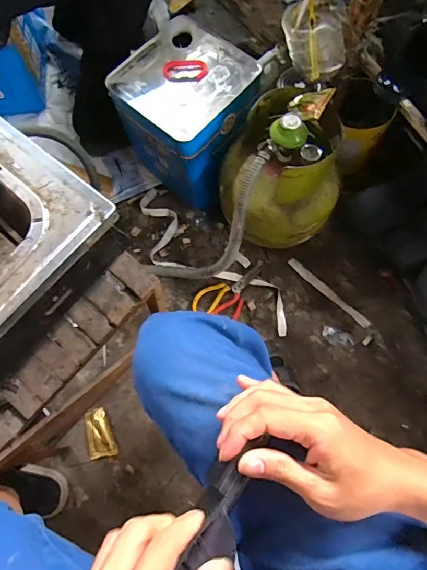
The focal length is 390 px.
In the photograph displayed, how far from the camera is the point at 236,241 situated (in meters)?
0.769

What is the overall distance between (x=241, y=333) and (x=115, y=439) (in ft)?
1.609

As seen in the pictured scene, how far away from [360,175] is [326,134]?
18.9 cm

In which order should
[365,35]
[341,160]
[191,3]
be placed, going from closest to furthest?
1. [365,35]
2. [341,160]
3. [191,3]

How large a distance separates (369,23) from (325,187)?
0.271 meters

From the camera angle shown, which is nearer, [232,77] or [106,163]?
[232,77]

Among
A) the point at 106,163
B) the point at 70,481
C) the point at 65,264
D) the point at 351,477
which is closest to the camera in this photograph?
the point at 351,477

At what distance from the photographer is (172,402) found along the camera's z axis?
1.237 feet

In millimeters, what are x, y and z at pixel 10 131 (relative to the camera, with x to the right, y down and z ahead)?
(-243, -183, 470)

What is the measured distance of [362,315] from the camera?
2.925ft

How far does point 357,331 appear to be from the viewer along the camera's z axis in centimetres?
89.4

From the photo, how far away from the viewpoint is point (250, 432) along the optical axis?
0.943 ft

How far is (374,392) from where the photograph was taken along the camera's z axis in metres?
0.837

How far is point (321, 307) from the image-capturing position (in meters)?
0.919

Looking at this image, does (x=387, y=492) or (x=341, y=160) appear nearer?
(x=387, y=492)

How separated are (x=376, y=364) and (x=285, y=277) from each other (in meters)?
0.273

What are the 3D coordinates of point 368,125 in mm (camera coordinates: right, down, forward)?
(330, -339, 836)

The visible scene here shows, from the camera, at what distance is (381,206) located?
883 millimetres

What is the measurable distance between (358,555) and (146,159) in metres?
0.869

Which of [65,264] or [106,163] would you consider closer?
[65,264]

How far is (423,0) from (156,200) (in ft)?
2.243

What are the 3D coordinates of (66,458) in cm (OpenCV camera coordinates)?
(-29.5, 34.8, 78.9)

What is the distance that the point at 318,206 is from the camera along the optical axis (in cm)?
79.3
